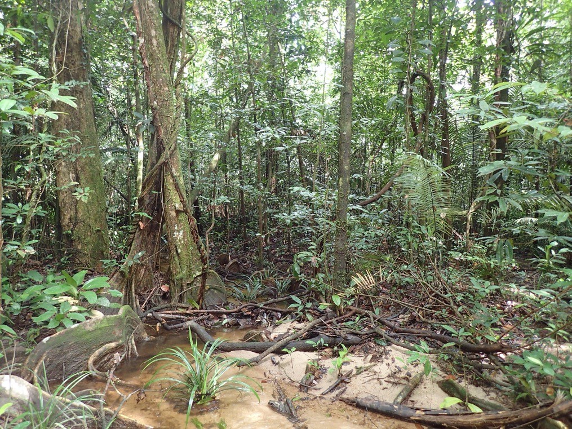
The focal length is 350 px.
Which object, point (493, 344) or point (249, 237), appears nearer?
point (493, 344)

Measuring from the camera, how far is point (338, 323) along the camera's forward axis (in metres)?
4.19

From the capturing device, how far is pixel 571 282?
7.49 ft

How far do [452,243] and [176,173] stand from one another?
4.70 m

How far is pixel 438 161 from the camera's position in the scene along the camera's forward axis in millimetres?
7293

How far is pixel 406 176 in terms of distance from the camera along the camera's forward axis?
439 cm

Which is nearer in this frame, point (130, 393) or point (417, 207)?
point (130, 393)

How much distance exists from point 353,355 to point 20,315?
12.7 ft

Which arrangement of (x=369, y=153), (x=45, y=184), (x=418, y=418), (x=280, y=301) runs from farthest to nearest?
(x=369, y=153) → (x=280, y=301) → (x=45, y=184) → (x=418, y=418)

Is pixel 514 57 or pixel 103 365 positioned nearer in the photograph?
pixel 103 365

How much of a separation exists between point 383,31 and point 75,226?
588 cm

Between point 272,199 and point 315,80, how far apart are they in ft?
10.3

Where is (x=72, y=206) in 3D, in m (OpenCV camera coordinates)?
(-3.59, -0.14, 5.94)

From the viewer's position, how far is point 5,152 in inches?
207

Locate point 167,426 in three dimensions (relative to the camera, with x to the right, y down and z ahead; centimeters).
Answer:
(-90, 162, 269)

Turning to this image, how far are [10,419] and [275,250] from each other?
659 centimetres

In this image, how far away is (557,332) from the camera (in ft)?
8.25

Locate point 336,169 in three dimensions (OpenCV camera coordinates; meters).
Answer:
(1.09, -0.98, 7.69)

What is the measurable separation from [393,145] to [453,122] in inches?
52.2

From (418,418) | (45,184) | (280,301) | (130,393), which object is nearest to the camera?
(418,418)

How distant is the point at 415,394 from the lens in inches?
117

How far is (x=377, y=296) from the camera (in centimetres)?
440

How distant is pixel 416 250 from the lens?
4.86 m
